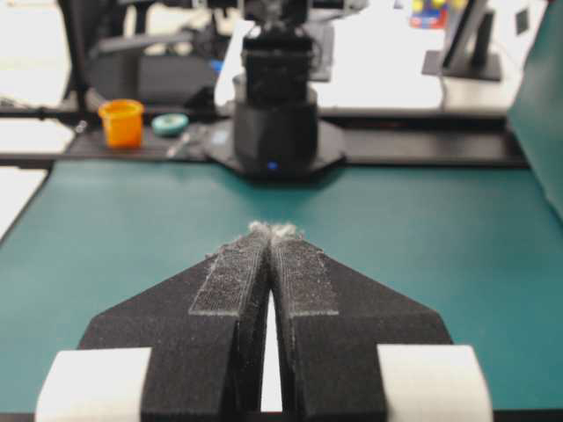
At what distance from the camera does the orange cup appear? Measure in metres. 0.845 metres
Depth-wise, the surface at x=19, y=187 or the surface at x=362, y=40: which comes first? the surface at x=19, y=187
